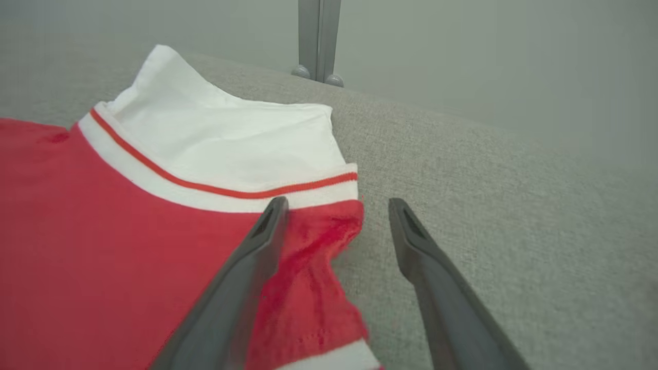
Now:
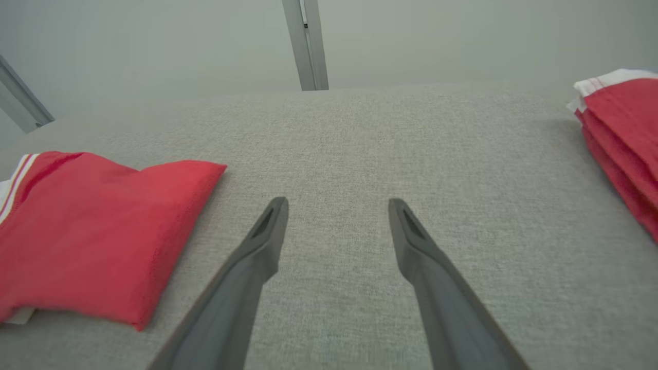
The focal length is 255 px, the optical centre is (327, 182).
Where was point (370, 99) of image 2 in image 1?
[386, 136]
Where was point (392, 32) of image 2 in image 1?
[433, 23]
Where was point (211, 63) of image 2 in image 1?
out of view
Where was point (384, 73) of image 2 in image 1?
[406, 74]
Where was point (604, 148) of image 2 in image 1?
out of view
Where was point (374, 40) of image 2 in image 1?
[406, 27]
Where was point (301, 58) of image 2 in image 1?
[305, 21]
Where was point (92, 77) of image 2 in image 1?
out of view
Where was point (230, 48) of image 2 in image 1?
out of view
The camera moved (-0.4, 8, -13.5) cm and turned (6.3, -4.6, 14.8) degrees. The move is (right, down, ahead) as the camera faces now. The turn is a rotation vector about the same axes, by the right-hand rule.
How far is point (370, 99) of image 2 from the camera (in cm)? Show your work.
Match in image 1: (386, 136)
Lens distortion: small
Without the rotation = (386, 136) rotated by (-6.3, 4.6, -14.8) degrees = (396, 147)
Disparity in y = 147 - 99 = 48 px
Pixels from centre = 147 - 182 = -35 px
Depth = (focal length × move down - pixels from centre × move ahead) / disparity = (255 × 8 - (-35) × (-13.5)) / 48 = (2040 - 472.5) / 48 = 1567.5 / 48 = 32.7 cm
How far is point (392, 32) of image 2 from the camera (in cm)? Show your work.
Match in image 1: (433, 23)
Lens distortion: small
Without the rotation = (433, 23) rotated by (-6.3, 4.6, -14.8) degrees = (410, 32)
Disparity in x = 410 - 392 = 18 px
Pixels from centre = 410 - 327 = 83 px
Depth = (focal length × move right - pixels from centre × move ahead) / disparity = (255 × (-0.4) - 83 × (-13.5)) / 18 = (-102 - (-1120.5)) / 18 = 1018.5 / 18 = 56.6 cm
